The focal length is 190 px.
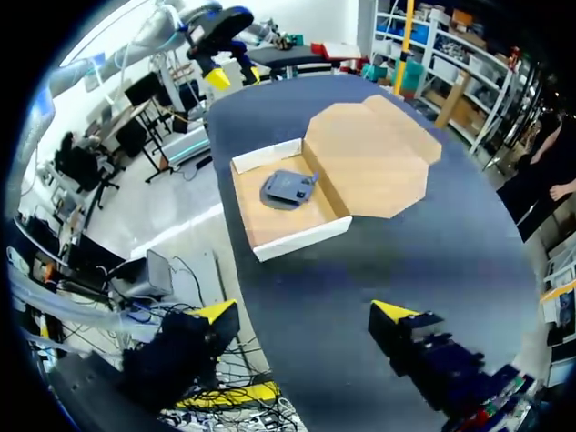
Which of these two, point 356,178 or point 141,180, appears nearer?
point 356,178

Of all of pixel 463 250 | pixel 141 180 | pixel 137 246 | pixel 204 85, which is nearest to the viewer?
pixel 463 250

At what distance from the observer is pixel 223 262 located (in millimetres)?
1087

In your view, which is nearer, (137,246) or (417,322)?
(417,322)

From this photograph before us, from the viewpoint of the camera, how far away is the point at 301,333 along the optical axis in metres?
0.22

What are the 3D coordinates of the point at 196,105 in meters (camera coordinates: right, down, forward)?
(-0.961, -1.156, 1.563)

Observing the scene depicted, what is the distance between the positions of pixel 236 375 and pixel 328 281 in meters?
0.86

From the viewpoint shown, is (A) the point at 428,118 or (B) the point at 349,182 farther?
(A) the point at 428,118

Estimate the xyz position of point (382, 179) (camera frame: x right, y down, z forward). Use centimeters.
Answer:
(13.4, -5.4, 24.7)

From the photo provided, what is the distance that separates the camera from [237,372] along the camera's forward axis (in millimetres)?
677

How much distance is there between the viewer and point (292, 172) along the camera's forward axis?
364 millimetres

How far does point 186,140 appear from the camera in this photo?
1.42 meters

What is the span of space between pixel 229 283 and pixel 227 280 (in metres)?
0.03

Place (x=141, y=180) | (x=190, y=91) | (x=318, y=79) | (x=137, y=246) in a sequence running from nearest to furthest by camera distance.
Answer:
(x=318, y=79)
(x=137, y=246)
(x=190, y=91)
(x=141, y=180)

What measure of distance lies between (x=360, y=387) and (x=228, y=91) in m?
3.12

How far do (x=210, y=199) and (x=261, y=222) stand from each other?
1.19 meters

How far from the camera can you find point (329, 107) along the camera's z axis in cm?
34.2

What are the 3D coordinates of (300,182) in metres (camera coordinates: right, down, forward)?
(0.021, -0.057, 0.322)

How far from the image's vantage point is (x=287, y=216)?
0.31 m

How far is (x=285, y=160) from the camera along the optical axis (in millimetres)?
382

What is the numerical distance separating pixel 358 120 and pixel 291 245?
0.829 ft

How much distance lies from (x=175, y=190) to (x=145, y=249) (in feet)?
1.89

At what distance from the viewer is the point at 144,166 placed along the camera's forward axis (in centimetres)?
180.5
